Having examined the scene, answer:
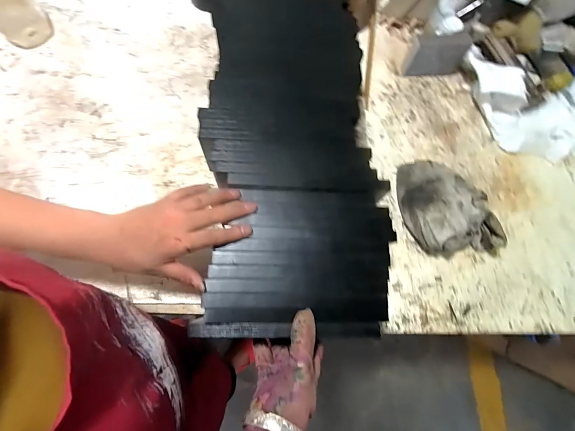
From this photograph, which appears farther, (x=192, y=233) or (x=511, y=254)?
(x=511, y=254)

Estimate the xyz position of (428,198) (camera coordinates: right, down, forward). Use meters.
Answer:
(0.209, -0.025, 0.447)

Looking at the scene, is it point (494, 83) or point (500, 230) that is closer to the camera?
point (500, 230)

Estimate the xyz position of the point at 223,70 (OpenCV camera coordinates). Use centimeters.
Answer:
(-8.9, -20.2, 41.8)

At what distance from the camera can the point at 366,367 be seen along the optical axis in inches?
47.99

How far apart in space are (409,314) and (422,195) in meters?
0.180

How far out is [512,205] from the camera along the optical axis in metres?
0.515

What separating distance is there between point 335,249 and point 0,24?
25.17 inches

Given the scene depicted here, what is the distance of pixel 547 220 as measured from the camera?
514 millimetres

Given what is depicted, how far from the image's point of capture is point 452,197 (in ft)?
1.419

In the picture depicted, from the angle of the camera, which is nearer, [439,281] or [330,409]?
[439,281]

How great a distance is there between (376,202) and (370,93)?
0.932ft

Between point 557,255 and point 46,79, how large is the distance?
2.940 ft

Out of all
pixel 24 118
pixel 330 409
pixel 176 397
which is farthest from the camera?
pixel 330 409

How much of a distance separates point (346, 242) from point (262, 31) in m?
0.342

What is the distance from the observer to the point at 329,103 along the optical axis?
0.418 metres

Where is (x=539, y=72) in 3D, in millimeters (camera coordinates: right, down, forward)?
(504, -287, 601)

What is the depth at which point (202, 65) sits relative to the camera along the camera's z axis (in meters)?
0.534

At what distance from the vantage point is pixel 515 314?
45.7cm

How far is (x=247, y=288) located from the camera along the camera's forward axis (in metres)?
0.331

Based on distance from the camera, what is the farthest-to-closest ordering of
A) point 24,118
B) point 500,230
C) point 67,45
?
1. point 67,45
2. point 24,118
3. point 500,230

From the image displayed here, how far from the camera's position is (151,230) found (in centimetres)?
31.5

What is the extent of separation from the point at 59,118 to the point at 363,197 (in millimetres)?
491
